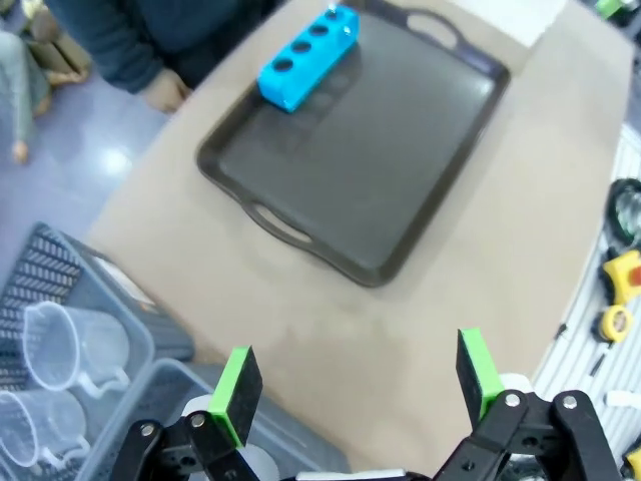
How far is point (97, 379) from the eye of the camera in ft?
1.070

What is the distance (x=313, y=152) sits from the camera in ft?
1.481

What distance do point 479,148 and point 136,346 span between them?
1.693 ft

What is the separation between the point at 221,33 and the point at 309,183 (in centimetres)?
36.2

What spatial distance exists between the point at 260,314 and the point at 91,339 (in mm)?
197

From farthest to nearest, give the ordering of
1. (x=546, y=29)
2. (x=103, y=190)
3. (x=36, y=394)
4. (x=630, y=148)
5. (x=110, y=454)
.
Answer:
(x=103, y=190) → (x=630, y=148) → (x=546, y=29) → (x=36, y=394) → (x=110, y=454)

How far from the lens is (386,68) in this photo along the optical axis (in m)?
0.476

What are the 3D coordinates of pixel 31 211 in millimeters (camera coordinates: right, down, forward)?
(-1534, -180, 1469)

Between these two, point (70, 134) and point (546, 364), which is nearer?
point (546, 364)

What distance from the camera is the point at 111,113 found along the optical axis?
1.559 meters

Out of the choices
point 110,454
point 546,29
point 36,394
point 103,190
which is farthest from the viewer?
point 103,190

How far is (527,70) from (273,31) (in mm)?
414

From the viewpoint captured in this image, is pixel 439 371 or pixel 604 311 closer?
pixel 439 371

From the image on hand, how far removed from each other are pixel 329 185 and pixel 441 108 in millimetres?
194

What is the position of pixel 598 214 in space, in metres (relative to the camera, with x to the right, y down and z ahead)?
(0.402, -0.046, 0.423)

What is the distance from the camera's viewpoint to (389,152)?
44.7 centimetres

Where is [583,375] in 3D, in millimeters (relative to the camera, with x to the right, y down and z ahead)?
(458, 227, 496)

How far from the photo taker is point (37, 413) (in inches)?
11.72

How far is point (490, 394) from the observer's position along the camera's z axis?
89mm

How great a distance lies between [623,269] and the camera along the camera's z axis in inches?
18.76

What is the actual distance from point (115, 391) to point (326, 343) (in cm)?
28.5

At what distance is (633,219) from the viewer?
1.771ft

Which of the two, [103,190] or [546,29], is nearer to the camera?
[546,29]
